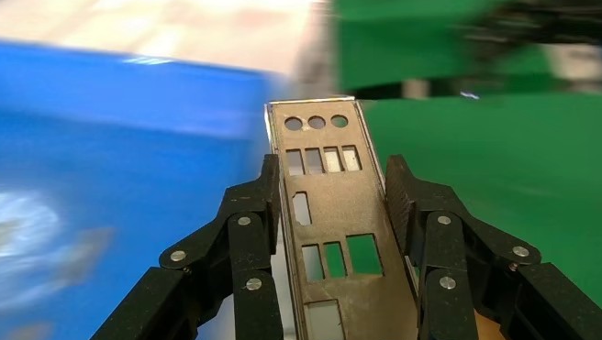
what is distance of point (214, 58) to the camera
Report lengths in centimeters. 49.1 centimeters
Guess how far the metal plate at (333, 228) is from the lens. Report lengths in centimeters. 16.0 centimeters
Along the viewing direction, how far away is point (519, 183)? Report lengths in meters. 0.635 meters
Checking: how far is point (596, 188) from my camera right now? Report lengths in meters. 0.604 meters
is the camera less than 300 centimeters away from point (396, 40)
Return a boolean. True
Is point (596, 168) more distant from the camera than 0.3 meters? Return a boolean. True
